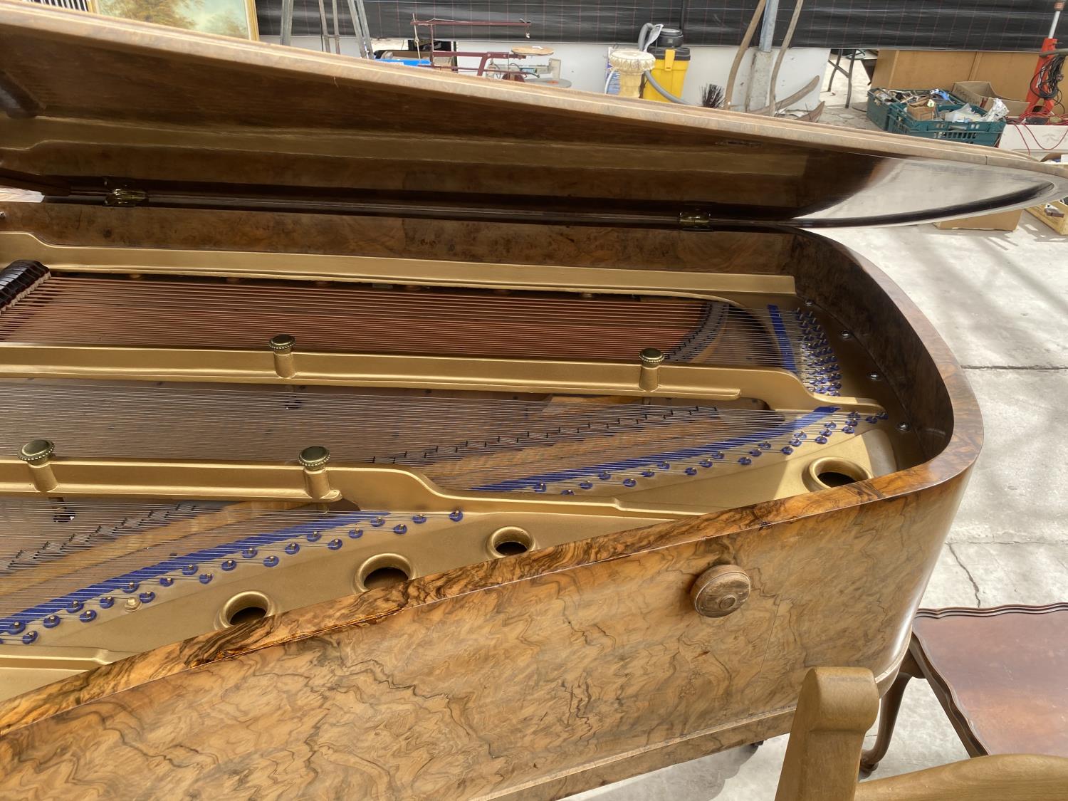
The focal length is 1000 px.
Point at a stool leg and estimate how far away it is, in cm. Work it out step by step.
Pixel: (888, 715)
Edge pixels: (865, 775), (911, 653)
Size in the image = √((911 − 865)² + (775 − 653)²) = 130 px
Real size ≈ 26.7 cm
Distance = focal length × real size ÷ size in the image = 1000 × 26.7 ÷ 130 = 205.4 cm
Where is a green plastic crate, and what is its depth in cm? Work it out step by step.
Pixel: (945, 127)
Edge pixels: (888, 121), (1001, 134)
Size in the image = √((1001 − 888)² + (134 − 121)²) = 114 px
Real size ≈ 48.3 cm
Distance = focal length × real size ÷ size in the image = 1000 × 48.3 ÷ 114 = 423.7 cm
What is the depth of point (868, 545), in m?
1.65
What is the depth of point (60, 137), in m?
1.96
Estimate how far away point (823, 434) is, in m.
1.86
